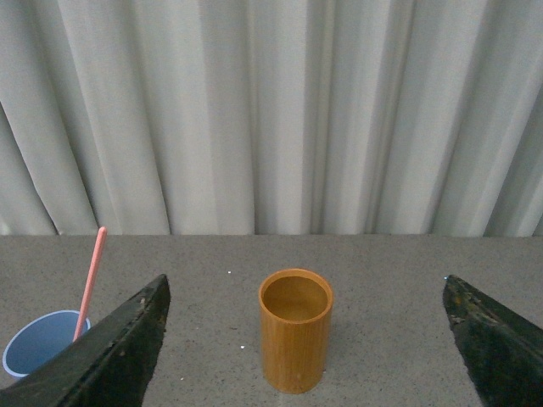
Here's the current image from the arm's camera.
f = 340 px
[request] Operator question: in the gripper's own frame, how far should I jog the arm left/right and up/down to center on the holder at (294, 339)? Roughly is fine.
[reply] 2cm to the right, 23cm down
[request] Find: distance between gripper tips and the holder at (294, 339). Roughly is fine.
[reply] 28cm
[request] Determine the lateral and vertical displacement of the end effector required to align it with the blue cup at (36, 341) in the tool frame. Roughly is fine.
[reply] 27cm to the left, 24cm down
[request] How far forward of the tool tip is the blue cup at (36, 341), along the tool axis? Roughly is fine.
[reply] 17cm
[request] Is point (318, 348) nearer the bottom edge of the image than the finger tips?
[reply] yes
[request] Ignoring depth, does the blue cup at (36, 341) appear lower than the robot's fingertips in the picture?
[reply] yes
